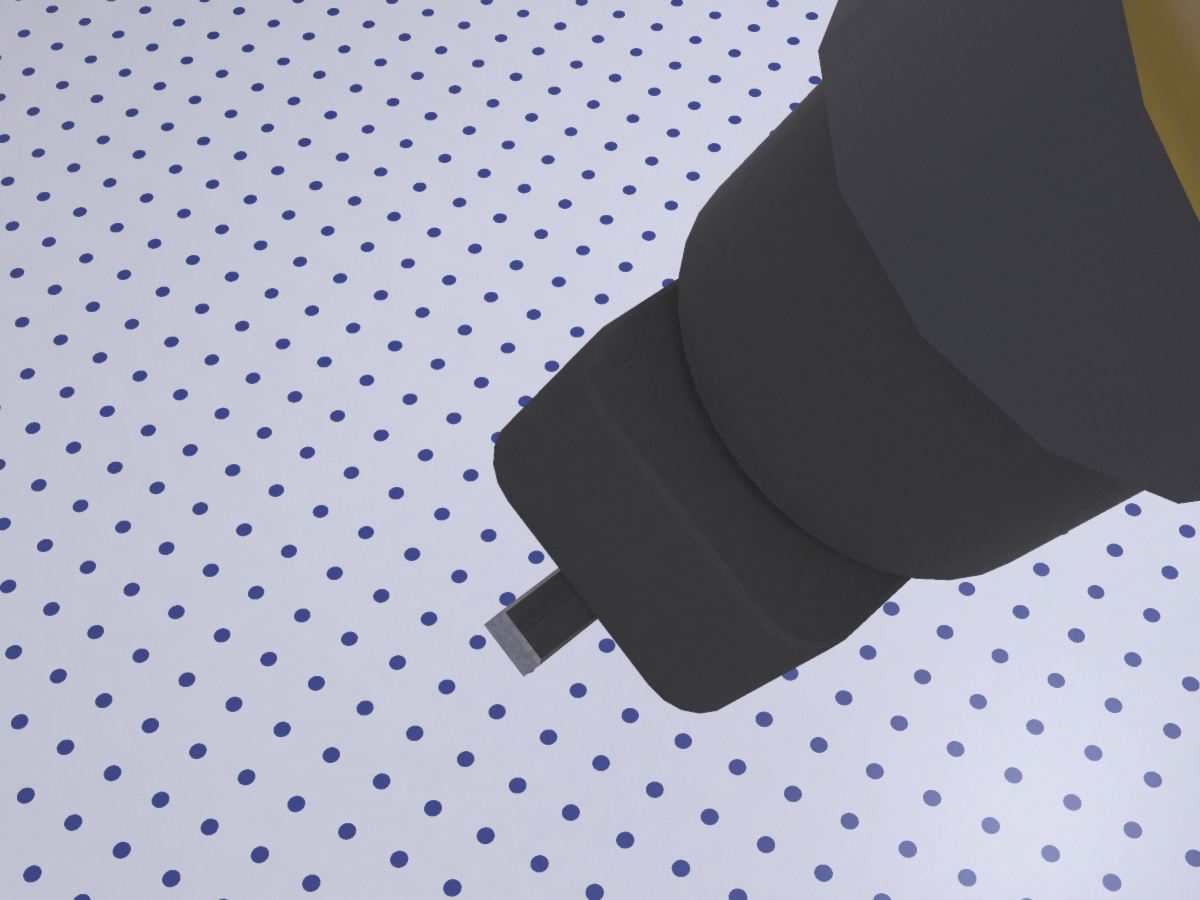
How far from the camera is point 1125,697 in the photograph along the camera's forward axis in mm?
1627

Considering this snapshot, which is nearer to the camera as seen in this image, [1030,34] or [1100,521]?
[1030,34]

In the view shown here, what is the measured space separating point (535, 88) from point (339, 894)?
1.090 metres

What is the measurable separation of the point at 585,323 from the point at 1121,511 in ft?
2.024

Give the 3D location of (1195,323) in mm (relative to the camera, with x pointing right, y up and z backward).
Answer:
(53, 11, -151)

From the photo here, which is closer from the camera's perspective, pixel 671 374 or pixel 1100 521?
pixel 671 374

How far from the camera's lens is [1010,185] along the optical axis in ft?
0.509

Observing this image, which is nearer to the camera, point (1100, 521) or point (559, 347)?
point (1100, 521)

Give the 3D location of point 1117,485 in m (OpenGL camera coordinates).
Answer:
(0.058, -0.004, -0.190)

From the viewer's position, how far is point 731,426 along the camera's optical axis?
20.6 centimetres

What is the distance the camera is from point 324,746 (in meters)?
1.616

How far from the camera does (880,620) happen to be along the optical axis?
168.6 centimetres

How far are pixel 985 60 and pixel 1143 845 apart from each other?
1507 mm

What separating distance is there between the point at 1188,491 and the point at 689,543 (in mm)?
59

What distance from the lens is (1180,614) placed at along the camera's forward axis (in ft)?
5.516

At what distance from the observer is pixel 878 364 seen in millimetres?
184

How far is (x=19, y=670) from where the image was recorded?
1675 mm

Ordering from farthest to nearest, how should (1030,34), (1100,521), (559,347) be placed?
(559,347) > (1100,521) > (1030,34)

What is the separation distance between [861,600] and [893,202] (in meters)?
0.062

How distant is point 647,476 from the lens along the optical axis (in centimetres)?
20.5

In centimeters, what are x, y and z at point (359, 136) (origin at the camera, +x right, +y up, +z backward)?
(-30.1, 39.2, -213.2)

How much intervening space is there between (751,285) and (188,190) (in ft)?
6.481

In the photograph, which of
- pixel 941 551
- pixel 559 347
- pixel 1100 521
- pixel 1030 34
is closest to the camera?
pixel 1030 34
